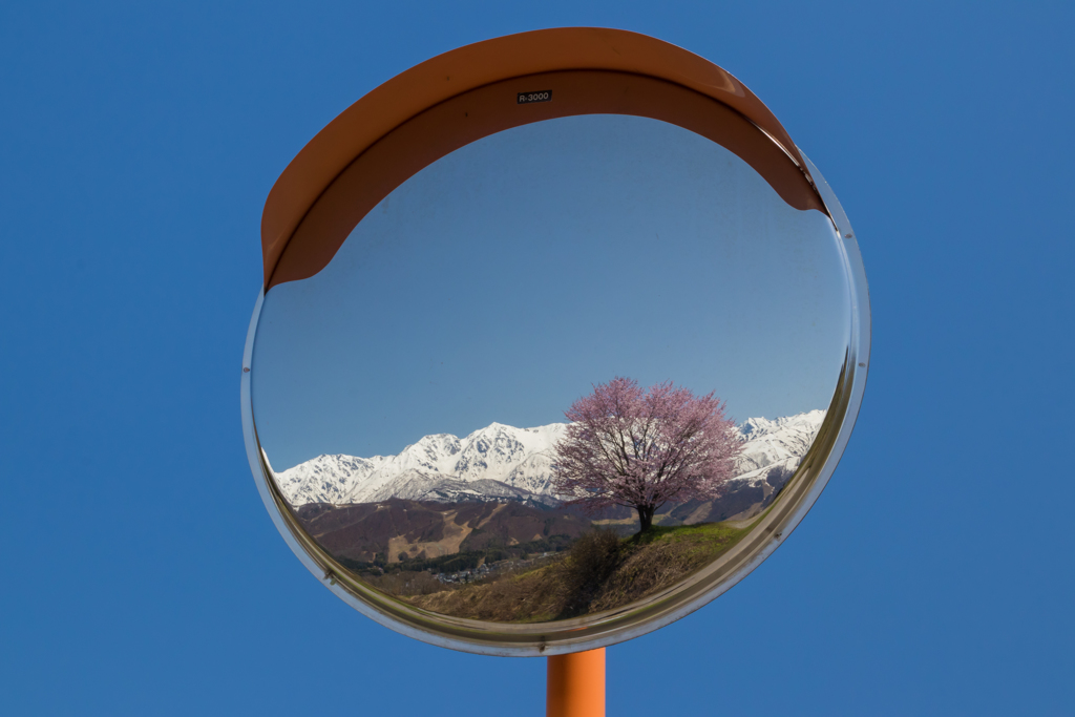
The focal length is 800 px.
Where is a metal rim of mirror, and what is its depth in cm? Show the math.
Position in the image: (478, 114)
Edges: (499, 41), (611, 642)
Apparent size = √((611 - 499)² + (642 - 41)²) = 611 px
Actual size ≈ 80.0 cm
Depth = focal length × actual size / apparent size = 800 × 80.0 / 611 = 104.7 cm
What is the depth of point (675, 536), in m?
0.99
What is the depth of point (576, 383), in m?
1.02
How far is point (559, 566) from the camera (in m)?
1.00
